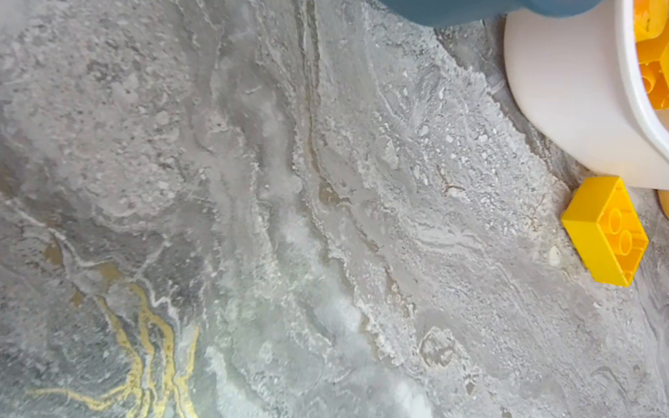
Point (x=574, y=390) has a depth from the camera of 27.5 cm.
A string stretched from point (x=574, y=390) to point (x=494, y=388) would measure 7.3 cm.
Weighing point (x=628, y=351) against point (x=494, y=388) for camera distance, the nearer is point (x=494, y=388).
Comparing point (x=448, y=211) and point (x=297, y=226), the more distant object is point (x=448, y=211).
